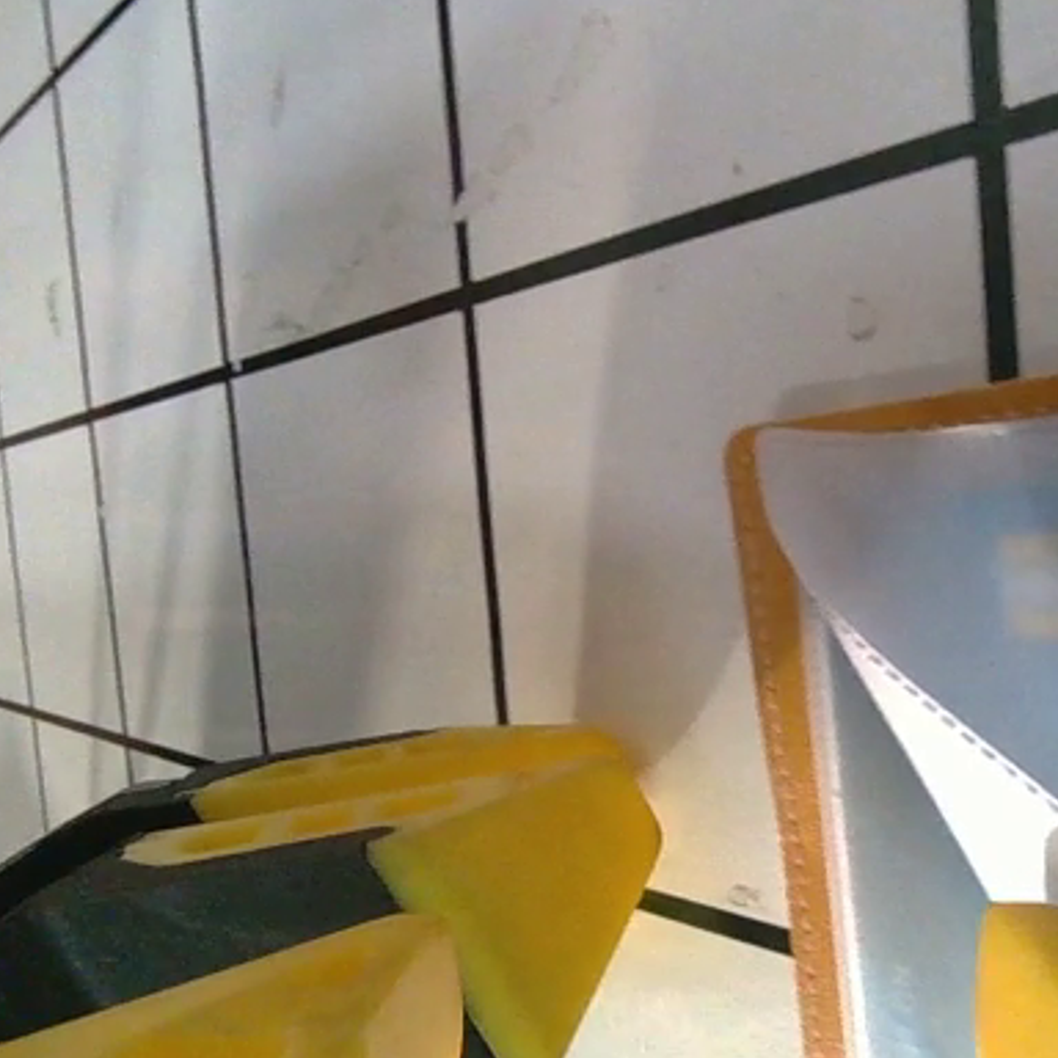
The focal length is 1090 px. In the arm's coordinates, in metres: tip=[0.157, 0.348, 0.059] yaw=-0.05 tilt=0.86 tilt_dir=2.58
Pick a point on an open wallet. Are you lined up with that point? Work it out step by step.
Open wallet: at (789, 800)
Where the gripper would land if it went straight down: (956, 856)
Gap right in the picture ≈ -0.029 m
Gap up in the picture ≈ 0.000 m
Picture right, in the arm's axes = (cos(yaw), sin(yaw)) = (cos(-0.05), sin(-0.05)) = (0.999, -0.050)
Picture up, in the arm's axes = (-sin(yaw), cos(yaw)) = (0.050, 0.999)
Move = gap right × picture right + gap up × picture up = -0.029 × (0.999, -0.050) + 0.000 × (0.050, 0.999) = (-0.029, 0.001) m
Target = tip + move = (0.157, 0.348) + (-0.029, 0.001) = (0.128, 0.349) m
Length of the move = √((-0.029)² + 0.001²) = 0.029 m
Lined up (within 0.02 m)? 0.029 ≥ 0.02, so no
